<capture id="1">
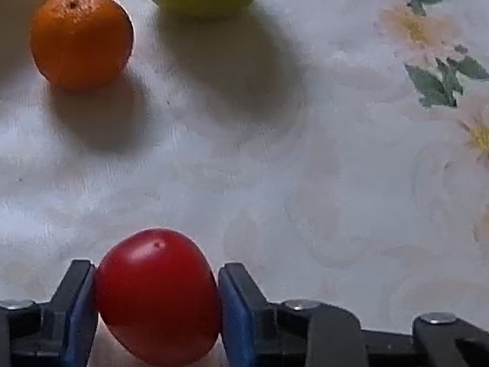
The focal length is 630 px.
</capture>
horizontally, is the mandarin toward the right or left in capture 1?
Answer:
Left
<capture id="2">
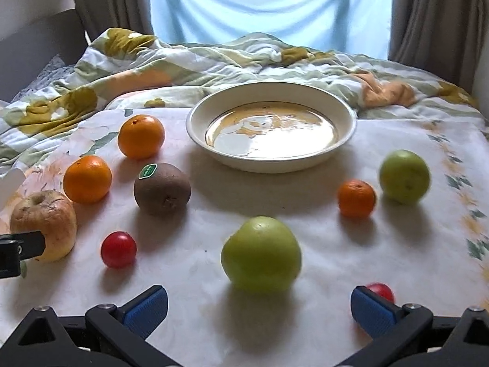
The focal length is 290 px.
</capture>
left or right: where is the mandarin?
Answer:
Right
